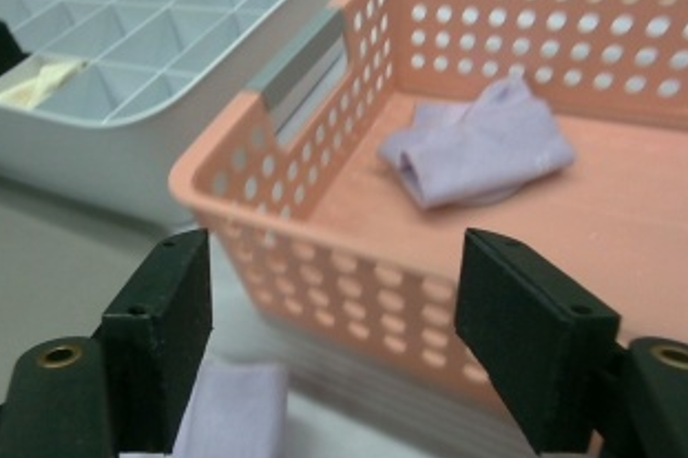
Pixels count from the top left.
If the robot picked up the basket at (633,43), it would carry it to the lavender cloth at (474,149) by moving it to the left in the frame.
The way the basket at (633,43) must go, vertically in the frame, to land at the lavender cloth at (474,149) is down.
